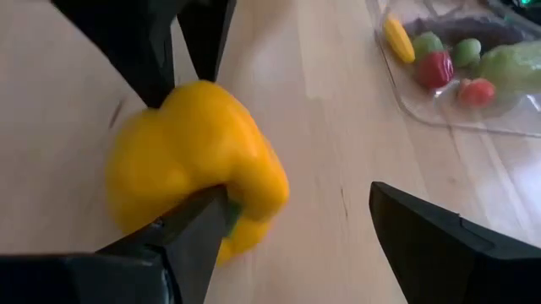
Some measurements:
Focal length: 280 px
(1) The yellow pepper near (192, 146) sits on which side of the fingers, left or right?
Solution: left
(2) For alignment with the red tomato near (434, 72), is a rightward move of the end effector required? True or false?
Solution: true
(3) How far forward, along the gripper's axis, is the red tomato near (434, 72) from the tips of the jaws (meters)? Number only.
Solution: 0.179
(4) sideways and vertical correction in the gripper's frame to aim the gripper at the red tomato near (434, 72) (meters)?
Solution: right by 0.150, up by 0.037
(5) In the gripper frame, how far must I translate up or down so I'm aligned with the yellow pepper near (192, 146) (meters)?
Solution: up by 0.023
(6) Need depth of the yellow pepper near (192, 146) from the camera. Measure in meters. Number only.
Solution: 0.099
